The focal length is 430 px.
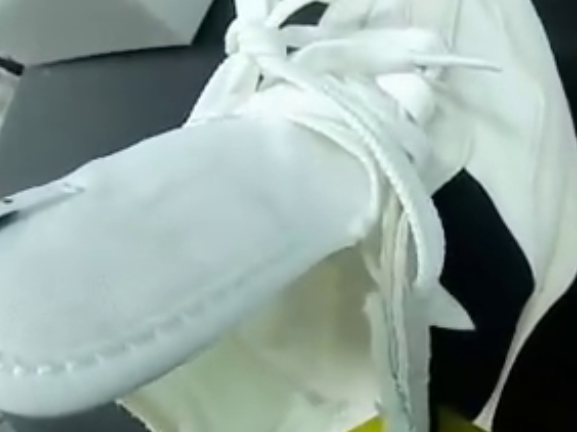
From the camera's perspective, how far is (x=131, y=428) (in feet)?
0.88

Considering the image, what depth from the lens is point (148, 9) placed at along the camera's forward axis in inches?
10.78

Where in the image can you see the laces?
(318, 39)

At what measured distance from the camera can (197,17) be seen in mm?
312

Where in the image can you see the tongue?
(154,285)

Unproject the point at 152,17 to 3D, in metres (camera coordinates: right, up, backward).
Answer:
(-0.107, 0.141, -0.283)

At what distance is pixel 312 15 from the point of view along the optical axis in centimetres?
26.0

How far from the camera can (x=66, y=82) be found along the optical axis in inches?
16.68

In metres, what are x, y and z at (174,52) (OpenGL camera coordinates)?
(-0.098, 0.130, -0.327)

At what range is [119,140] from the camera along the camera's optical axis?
1.097ft

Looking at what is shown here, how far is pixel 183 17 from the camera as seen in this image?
0.30 metres

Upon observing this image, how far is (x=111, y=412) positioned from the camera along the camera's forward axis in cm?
28.2
